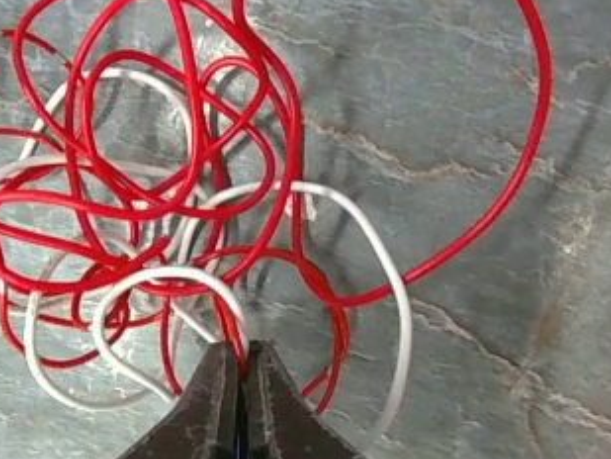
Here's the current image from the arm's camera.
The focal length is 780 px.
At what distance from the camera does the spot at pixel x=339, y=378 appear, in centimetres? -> 16.1 centimetres
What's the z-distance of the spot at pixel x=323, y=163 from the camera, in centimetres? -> 15.6 centimetres
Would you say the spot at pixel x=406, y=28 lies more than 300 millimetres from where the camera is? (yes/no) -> No
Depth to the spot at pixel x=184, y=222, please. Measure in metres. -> 0.157 metres
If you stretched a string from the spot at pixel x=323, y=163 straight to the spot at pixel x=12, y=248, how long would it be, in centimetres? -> 7.5 centimetres
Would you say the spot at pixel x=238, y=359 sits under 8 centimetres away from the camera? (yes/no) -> No
